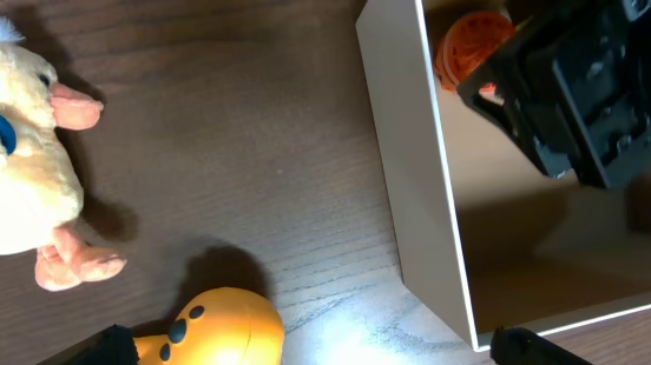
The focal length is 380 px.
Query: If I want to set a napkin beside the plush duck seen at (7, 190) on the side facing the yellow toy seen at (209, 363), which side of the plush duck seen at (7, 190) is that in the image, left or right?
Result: Right.
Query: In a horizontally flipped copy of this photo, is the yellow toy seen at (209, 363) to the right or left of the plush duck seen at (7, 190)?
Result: Left.
